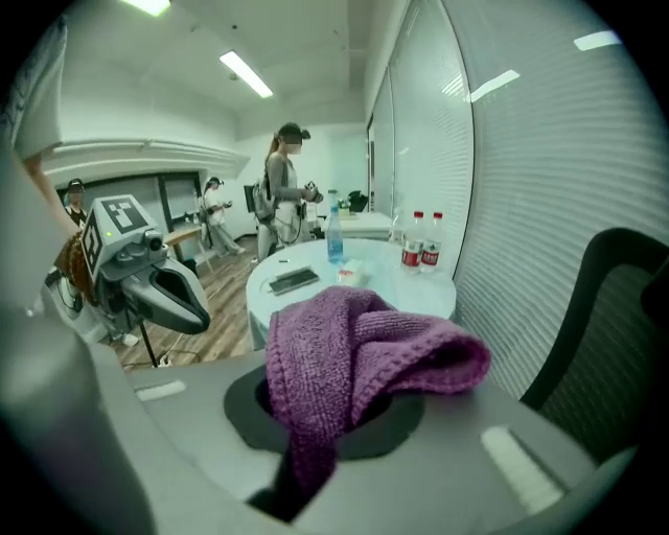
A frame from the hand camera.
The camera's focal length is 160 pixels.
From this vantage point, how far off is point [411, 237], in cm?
51.7
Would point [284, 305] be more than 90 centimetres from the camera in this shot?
no
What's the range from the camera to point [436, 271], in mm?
566
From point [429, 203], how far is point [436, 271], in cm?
51.1
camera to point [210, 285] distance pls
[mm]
1991
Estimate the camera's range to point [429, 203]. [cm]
84.0
